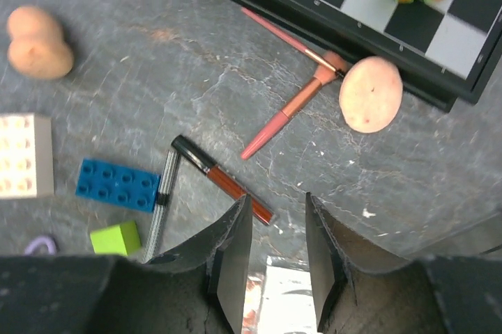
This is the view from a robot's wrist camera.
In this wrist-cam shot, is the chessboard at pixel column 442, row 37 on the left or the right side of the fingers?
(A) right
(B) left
(A) right
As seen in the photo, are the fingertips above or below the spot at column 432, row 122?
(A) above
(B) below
(B) below
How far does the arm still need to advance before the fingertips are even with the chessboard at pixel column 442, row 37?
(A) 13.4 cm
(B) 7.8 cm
(A) 13.4 cm
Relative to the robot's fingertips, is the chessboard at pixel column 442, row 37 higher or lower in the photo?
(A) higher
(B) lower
(A) higher
